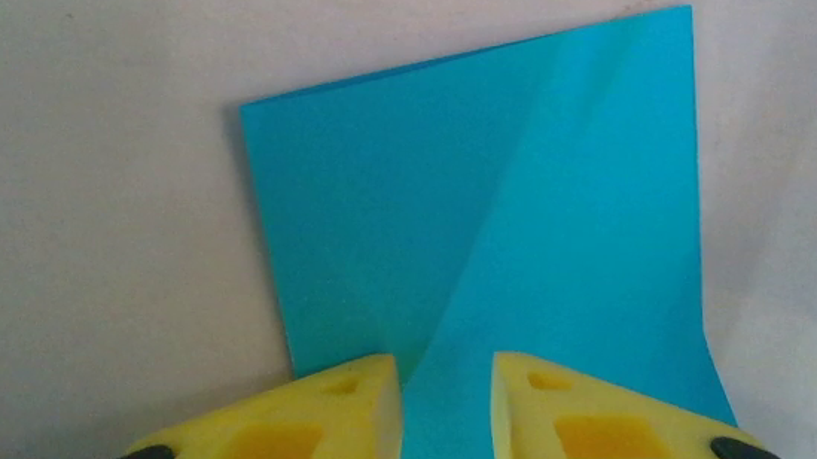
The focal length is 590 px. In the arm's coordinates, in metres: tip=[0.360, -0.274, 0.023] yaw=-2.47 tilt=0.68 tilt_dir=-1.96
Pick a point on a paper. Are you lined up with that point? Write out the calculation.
Paper: pixel (469, 206)
Spot straight below the gripper: (423, 371)
Error right in the image ≈ 0.010 m
Error up in the image ≈ 0.027 m
Image right, in the arm's axes = (cos(yaw), sin(yaw)) = (cos(-2.47), sin(-2.47)) = (-0.783, -0.622)
Image up, in the arm's axes = (-sin(yaw), cos(yaw)) = (0.622, -0.783)
Move = error right × image right + error up × image up = 0.010 × (-0.783, -0.622) + 0.027 × (0.622, -0.783) = (0.009, -0.027) m
New position = tip + move = (0.360, -0.274) + (0.009, -0.027) = (0.369, -0.301) m
Length of the move = √(0.009² + (-0.027)²) = 0.028 m
Lined up (within 0.02 m)? 0.028 ≥ 0.02, so no
